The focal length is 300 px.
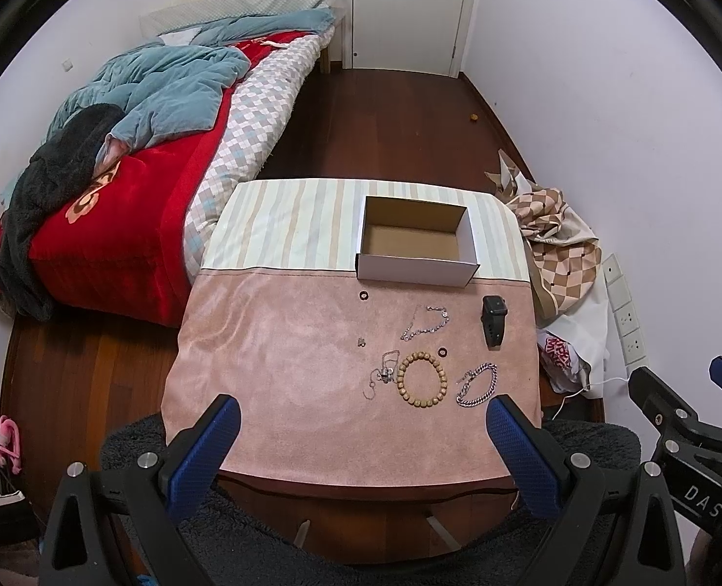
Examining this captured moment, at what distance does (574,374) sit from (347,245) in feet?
2.45

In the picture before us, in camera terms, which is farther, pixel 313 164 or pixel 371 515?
pixel 313 164

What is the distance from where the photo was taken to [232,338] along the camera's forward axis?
416 millimetres

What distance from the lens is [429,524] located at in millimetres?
623

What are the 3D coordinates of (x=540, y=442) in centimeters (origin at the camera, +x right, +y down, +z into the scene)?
(5.6, 4.6, 7.3)

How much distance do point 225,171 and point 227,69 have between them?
47.6cm

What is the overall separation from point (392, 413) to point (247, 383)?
0.674 ft

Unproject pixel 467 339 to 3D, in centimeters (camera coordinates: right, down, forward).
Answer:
(16.1, 6.9, 42.9)

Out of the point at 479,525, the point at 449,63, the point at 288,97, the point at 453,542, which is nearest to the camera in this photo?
the point at 453,542

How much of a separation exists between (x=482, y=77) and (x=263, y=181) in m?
1.87

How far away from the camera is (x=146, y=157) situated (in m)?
0.57

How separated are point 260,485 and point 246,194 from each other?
524 mm

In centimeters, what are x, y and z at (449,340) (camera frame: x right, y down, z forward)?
(13.2, 6.9, 42.7)

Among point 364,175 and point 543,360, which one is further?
point 364,175

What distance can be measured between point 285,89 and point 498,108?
4.326 ft

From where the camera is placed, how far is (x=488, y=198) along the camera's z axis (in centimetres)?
56.9

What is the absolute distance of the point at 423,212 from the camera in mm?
484

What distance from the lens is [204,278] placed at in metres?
0.46

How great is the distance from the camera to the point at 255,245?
1.629 ft

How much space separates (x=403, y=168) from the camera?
1.26m

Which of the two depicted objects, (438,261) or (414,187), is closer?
(438,261)

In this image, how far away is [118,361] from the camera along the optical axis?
0.79 metres

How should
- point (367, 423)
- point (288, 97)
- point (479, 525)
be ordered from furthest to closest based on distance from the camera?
1. point (288, 97)
2. point (479, 525)
3. point (367, 423)
